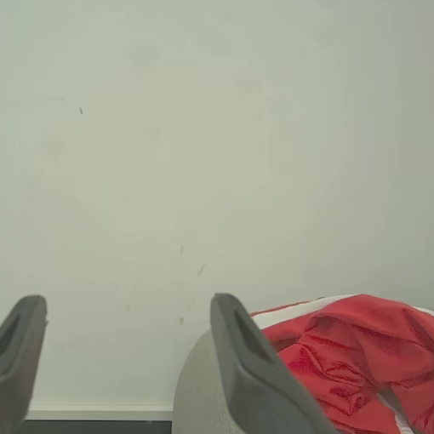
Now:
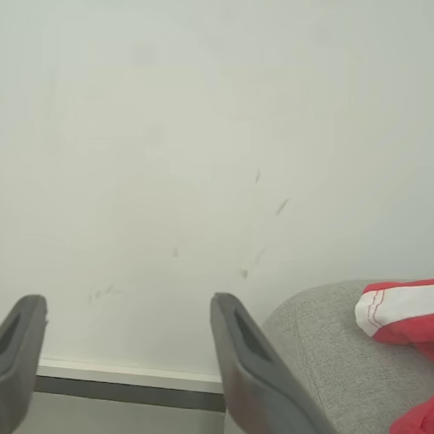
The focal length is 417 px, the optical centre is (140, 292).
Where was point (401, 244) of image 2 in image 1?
[284, 291]
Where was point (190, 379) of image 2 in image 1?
[145, 410]
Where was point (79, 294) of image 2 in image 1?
[52, 345]
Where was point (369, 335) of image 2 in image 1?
hidden
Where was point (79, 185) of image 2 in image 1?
[50, 262]
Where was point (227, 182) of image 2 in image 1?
[158, 255]
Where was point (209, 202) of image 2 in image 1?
[147, 270]
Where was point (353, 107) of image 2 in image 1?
[236, 203]
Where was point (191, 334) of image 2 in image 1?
[143, 371]
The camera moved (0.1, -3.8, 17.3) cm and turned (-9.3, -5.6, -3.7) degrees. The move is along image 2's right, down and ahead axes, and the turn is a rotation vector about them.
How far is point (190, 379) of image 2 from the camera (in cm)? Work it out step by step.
Match in image 1: (145, 410)
Lens distortion: small
Corrected for the turn = (145, 410) rotated by (9.3, 5.6, 3.7) degrees = (180, 341)
Shift in y = 341 - 379 = -38 px
Pixels from centre = 341 - 292 = 49 px
Depth = (focal length * move down - pixels from centre * move ahead) / shift = (417 * (-3.8) - 49 * 17.3) / (-38) = (-1584.6 - 847.7) / (-38) = -2432.3 / (-38) = 64.0 cm
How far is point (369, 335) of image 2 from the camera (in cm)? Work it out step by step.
Match in image 1: hidden, so can't triangulate
Estimated depth ~ 30.1 cm
